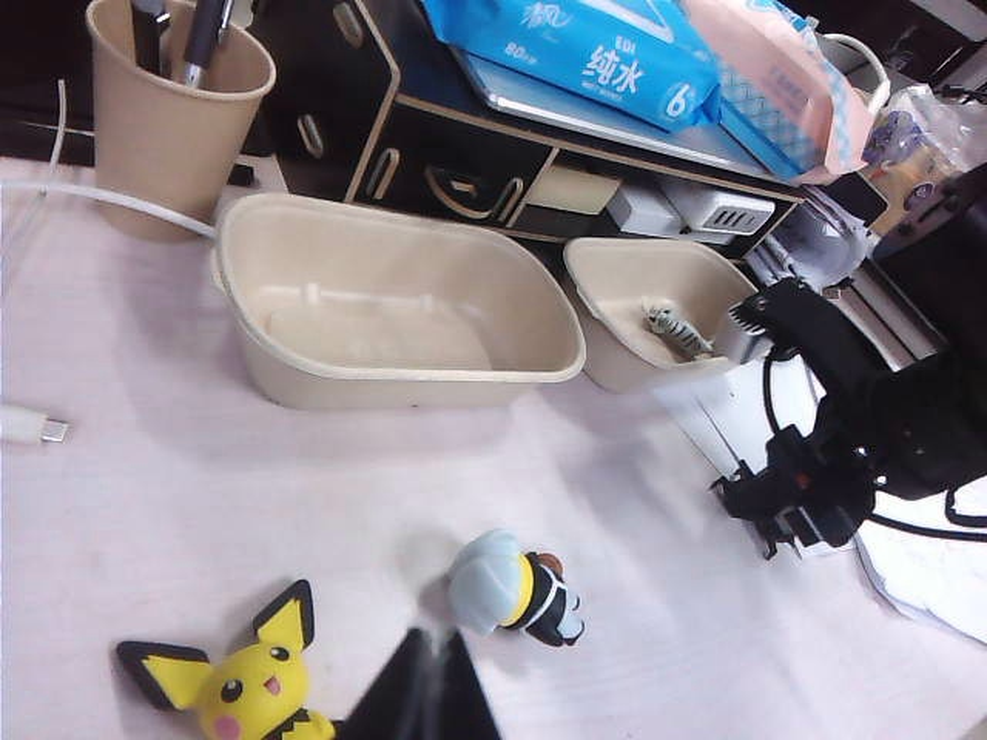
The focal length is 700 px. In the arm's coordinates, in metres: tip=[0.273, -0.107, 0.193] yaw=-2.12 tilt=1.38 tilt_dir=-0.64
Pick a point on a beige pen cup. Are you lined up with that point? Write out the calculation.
Beige pen cup: pixel (170, 137)
Where the gripper would land if lowered vertically: below the picture
Gap right in the picture ≈ -0.109 m
Gap up in the picture ≈ 0.244 m
Picture right, in the arm's axes = (cos(yaw), sin(yaw)) = (cos(-2.12), sin(-2.12)) = (-0.522, -0.853)
Picture up, in the arm's axes = (-sin(yaw), cos(yaw)) = (0.853, -0.522)
Move = gap right × picture right + gap up × picture up = -0.109 × (-0.522, -0.853) + 0.244 × (0.853, -0.522) = (0.265, -0.034) m
Target = tip + move = (0.273, -0.107) + (0.265, -0.034) = (0.538, -0.141) m
Length of the move = √(0.265² + (-0.034)²) = 0.267 m
Lined up (within 0.02 m)? 0.267 ≥ 0.02, so no
